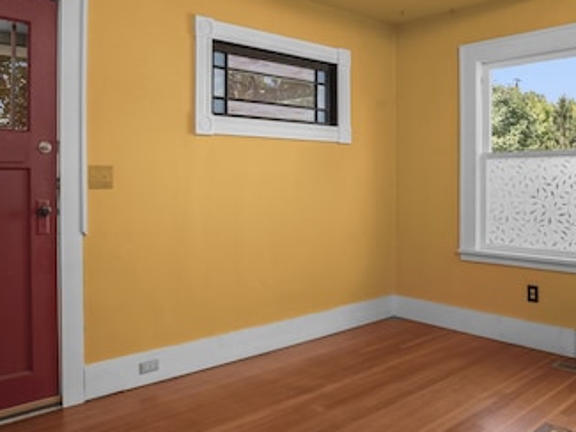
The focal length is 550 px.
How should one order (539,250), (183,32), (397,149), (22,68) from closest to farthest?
1. (22,68)
2. (183,32)
3. (539,250)
4. (397,149)

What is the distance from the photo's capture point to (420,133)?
451cm

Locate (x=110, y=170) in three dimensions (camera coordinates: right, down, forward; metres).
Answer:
(-0.98, -0.26, 3.04)

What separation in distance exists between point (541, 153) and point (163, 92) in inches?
104

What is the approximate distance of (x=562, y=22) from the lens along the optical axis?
3615 mm

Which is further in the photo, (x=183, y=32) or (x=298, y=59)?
(x=298, y=59)

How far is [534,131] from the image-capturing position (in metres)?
3.94

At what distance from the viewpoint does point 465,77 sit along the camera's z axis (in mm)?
4151

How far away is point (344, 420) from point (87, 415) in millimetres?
1294

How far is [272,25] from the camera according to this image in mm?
3767

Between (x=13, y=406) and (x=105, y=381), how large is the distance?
46cm

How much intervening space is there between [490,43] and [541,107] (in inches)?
23.8

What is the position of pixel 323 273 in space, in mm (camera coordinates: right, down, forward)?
(274, 433, 4235)

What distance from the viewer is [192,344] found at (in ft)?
11.3

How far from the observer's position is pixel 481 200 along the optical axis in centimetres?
419

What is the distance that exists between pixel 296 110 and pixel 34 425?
8.39 ft

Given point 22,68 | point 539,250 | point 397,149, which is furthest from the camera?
point 397,149

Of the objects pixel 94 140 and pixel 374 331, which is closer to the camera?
pixel 94 140

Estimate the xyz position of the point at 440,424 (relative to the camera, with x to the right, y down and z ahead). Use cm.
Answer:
(74, 101, 273)

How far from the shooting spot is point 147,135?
3187 mm

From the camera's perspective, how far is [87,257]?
299cm

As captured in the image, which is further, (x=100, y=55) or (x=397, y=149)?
(x=397, y=149)

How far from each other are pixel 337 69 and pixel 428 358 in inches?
87.4
